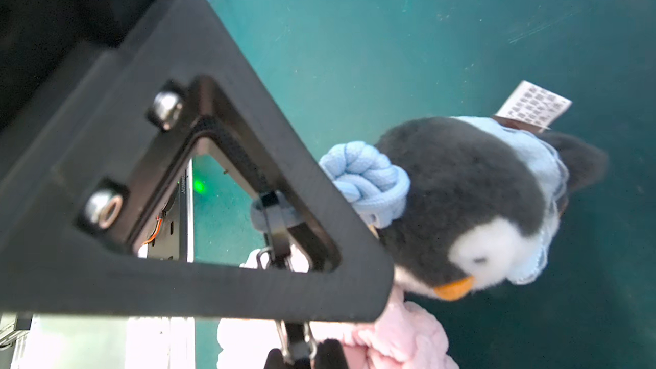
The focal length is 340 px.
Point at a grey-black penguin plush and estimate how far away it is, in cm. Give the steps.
Position in the image: (494, 178)
Edge pixels: (491, 119), (491, 286)
Apparent span = 286 - 119 = 167 px
True span ≈ 5.8 cm
Distance = focal length · true span / apparent span = 340 · 5.8 / 167 = 11.8 cm
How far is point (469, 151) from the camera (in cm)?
12.2
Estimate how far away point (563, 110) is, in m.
0.19
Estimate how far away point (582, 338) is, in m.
0.16
